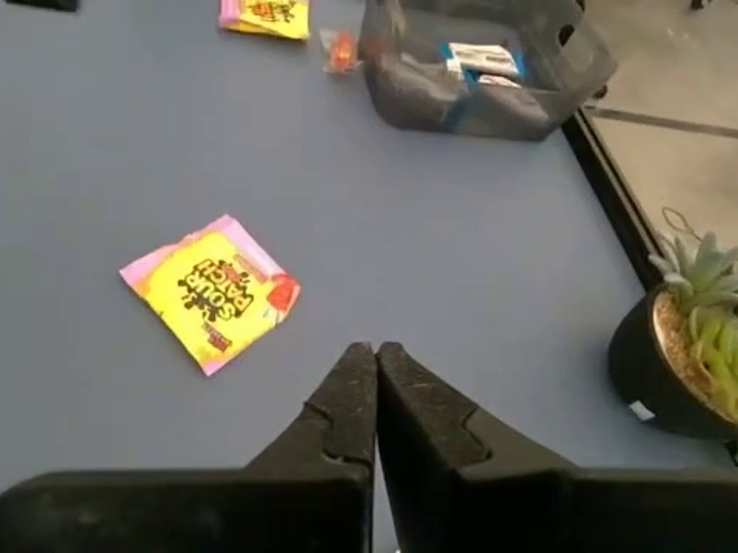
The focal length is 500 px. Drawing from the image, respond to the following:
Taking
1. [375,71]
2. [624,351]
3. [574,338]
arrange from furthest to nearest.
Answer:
[375,71]
[574,338]
[624,351]

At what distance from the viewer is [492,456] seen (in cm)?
6.2

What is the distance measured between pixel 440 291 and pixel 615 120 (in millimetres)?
2358

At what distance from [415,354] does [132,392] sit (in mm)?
162

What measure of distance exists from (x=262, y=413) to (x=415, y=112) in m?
0.28

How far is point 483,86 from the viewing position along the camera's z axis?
0.41 metres

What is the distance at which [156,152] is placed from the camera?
1.059ft

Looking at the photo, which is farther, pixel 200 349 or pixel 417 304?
pixel 417 304

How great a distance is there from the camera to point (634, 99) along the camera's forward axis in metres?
2.48

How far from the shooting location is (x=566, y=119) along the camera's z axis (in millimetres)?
457

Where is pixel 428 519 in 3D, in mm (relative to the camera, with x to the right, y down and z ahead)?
(8, 33, 69)

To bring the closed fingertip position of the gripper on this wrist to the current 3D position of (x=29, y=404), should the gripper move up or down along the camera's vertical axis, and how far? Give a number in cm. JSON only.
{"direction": "down", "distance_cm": 4.2}

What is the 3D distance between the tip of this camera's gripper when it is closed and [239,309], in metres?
0.19

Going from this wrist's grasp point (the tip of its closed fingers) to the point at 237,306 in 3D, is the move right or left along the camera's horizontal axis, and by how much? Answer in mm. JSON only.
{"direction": "left", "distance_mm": 77}

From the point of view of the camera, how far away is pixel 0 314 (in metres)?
0.24

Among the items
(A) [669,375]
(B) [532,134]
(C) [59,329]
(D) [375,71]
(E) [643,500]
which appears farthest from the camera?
(B) [532,134]

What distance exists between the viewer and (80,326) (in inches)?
9.76

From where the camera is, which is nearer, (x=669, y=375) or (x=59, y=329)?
(x=59, y=329)

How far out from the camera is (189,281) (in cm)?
27.5

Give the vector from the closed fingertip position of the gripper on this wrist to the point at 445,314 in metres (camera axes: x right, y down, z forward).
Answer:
(0.048, 0.006, 0.223)

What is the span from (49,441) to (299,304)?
0.15 meters

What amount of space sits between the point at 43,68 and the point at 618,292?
455mm

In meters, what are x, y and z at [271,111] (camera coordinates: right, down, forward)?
(-0.076, -0.128, 0.381)

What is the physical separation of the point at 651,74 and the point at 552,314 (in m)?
2.88

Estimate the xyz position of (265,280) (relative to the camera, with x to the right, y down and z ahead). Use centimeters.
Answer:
(-6.3, 0.2, 29.5)

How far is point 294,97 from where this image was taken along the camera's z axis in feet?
1.30
